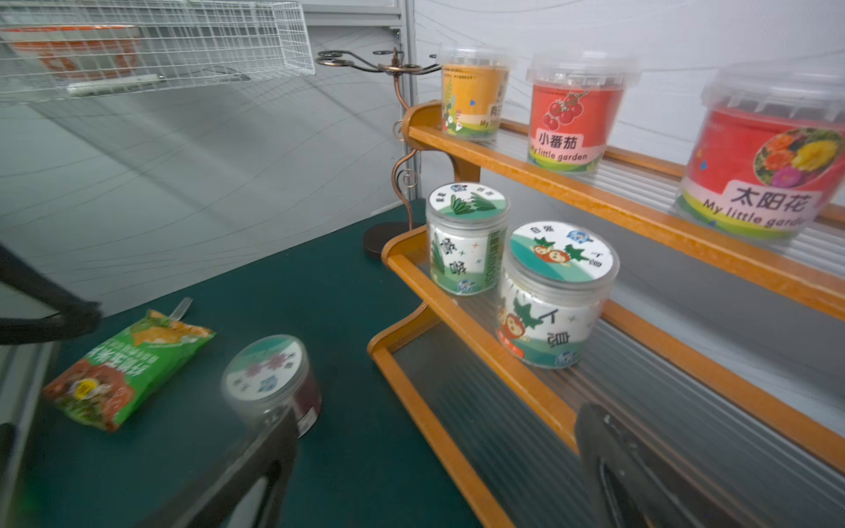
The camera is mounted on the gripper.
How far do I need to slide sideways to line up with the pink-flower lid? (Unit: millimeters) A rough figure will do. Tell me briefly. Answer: 180 mm left, approximately.
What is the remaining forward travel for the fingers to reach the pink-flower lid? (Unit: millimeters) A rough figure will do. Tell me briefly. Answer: That'd be 170 mm.
